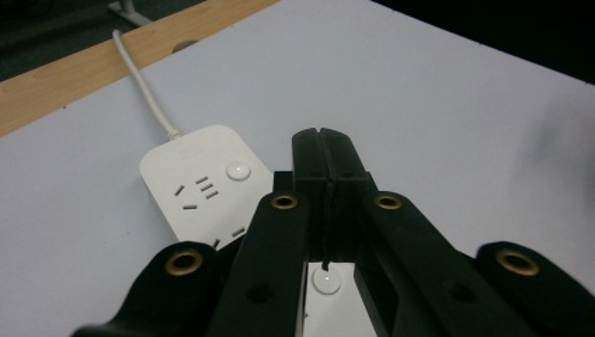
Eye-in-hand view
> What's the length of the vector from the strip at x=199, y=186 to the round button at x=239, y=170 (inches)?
about 1.0 in
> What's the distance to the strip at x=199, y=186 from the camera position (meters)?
about 0.183 m
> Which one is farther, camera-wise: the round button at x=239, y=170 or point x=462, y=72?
point x=462, y=72
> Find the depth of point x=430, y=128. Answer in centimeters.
about 28.6 cm
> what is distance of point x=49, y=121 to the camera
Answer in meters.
about 0.240 m
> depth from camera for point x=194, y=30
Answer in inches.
about 14.9 in
